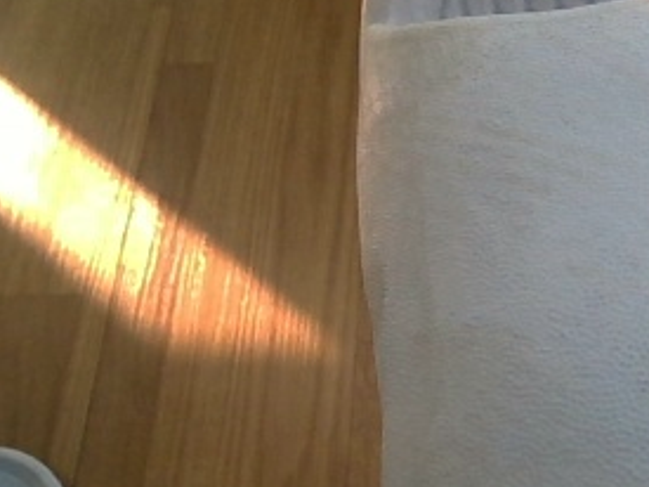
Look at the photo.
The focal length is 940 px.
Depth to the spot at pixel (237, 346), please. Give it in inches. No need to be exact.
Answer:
The camera is 21in from the spot at pixel (237, 346).
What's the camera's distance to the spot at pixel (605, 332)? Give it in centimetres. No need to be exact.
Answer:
8cm.
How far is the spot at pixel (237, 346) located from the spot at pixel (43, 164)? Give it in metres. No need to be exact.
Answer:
That's roughly 0.20m.
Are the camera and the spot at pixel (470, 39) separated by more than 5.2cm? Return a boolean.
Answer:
True
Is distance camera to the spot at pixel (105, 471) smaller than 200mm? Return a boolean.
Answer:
False
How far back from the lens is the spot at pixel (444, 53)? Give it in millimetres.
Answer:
Maybe 101mm.
